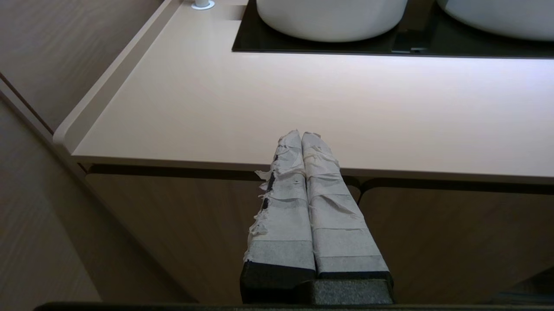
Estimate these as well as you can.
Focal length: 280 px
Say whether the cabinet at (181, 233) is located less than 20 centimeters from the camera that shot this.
No.
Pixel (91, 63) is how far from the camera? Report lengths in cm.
45.3 centimeters.
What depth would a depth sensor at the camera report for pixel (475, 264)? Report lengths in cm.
53.8 centimeters.
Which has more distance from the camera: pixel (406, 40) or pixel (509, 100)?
Pixel (406, 40).
